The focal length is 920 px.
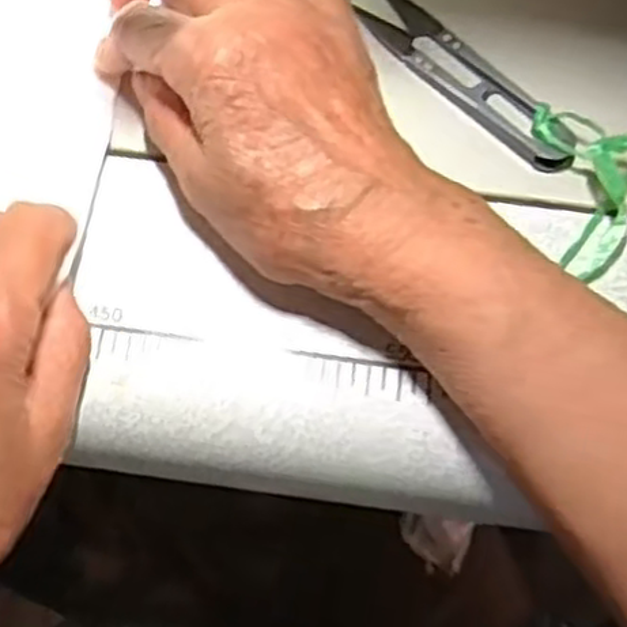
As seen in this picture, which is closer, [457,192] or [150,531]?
[457,192]

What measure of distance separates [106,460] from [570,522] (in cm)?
14.6

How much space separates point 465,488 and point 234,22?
0.17 meters

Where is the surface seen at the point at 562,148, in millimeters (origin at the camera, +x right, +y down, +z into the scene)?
(87, -58, 331)

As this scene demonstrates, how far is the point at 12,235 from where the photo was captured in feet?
0.81

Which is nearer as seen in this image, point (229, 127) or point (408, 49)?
point (229, 127)

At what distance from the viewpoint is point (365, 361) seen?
309 mm

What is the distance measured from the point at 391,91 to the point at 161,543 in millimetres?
422

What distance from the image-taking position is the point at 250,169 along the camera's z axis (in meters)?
0.28

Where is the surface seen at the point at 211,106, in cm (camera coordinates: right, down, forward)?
(-3.1, -6.4, 27.8)

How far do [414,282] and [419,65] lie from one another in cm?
11.1

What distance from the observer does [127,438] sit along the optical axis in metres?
0.30

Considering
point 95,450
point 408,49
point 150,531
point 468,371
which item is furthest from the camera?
point 150,531

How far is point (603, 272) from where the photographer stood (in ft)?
1.07

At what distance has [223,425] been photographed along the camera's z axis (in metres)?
0.30

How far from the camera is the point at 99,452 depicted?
305 mm

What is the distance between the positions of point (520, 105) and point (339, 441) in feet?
0.47

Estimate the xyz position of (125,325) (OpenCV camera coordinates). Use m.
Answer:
(-0.063, 0.004, 0.304)

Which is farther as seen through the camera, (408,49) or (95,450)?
(408,49)

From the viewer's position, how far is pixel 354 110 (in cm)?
28.9

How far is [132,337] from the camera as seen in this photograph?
0.993 feet

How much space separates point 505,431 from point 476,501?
0.04 metres

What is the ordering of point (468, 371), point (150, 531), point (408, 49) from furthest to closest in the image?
point (150, 531), point (408, 49), point (468, 371)
